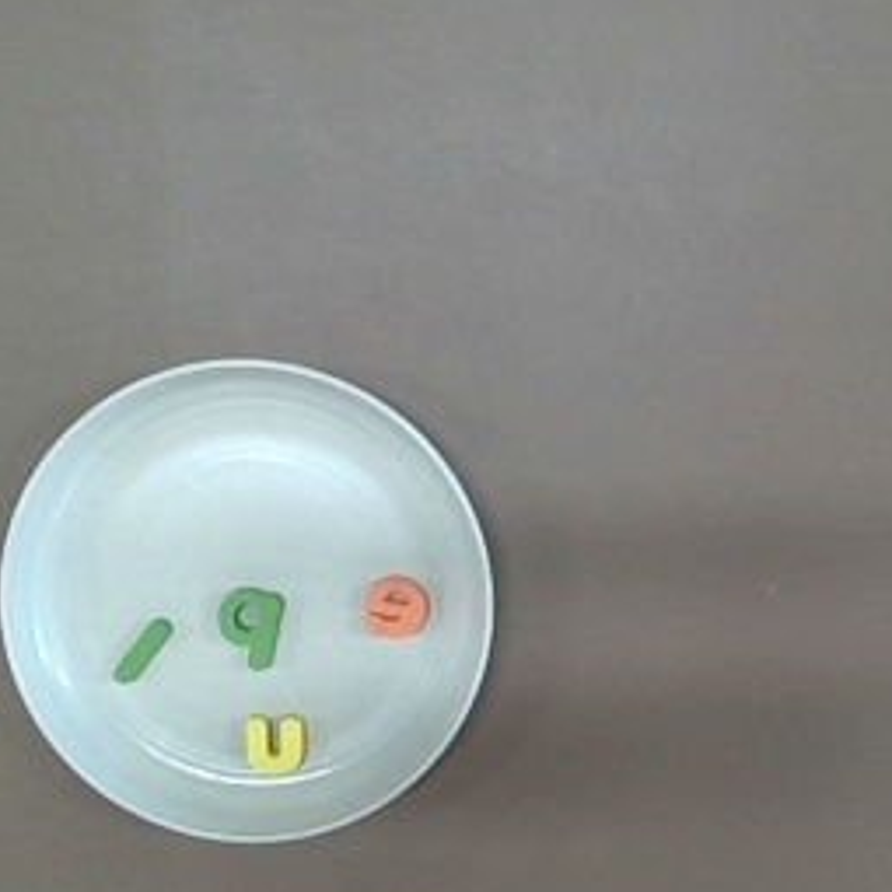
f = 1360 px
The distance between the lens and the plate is 56.4 cm.
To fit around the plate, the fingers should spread 19.7 cm.
